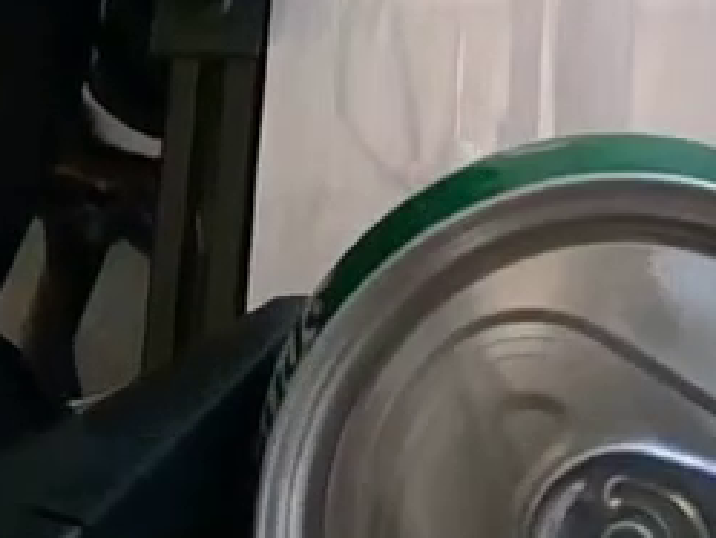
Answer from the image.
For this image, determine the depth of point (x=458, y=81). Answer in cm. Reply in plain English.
About 19.4 cm from the camera.

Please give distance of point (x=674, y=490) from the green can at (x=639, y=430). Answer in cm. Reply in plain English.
About 0.5 cm apart.

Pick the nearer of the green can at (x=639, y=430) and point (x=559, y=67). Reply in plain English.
Going with the green can at (x=639, y=430).

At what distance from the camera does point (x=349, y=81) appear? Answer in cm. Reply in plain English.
I'd say 19.9 cm.

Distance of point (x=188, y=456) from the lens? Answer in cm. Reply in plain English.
It's about 7.8 cm away.

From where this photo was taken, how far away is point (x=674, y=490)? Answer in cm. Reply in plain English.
Roughly 6.9 cm from the viewpoint.

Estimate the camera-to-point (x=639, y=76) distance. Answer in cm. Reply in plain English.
The depth is 18.5 cm.

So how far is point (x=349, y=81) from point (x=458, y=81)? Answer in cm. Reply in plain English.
roughly 2.3 cm

